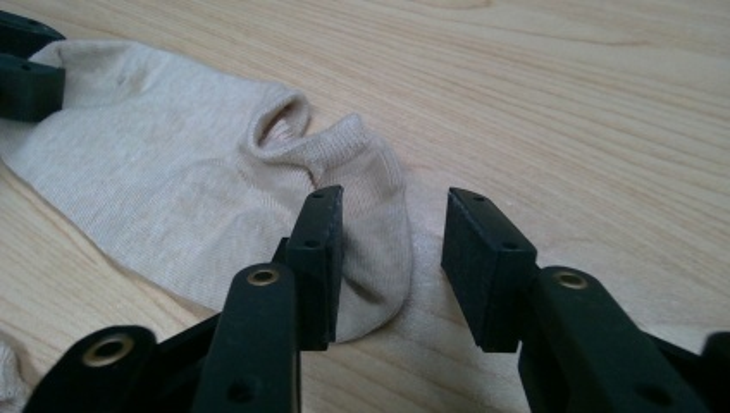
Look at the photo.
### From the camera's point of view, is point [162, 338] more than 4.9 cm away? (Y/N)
Y

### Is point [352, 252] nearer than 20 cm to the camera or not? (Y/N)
Y

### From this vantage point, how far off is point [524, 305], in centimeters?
7.1 cm

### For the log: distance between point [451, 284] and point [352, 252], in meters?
0.030 m

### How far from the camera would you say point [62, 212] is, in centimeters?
12.7 cm

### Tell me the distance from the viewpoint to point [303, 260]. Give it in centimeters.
7.3 cm

